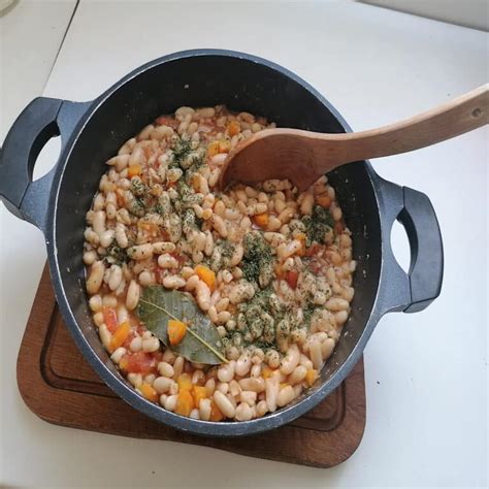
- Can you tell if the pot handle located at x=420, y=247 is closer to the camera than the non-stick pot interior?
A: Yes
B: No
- A
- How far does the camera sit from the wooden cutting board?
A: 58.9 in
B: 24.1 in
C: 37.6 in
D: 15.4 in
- B
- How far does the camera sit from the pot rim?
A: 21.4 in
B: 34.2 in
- A
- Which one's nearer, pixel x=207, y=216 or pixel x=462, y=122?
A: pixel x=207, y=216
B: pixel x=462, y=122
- B
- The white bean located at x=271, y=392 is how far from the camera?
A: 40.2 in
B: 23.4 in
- B
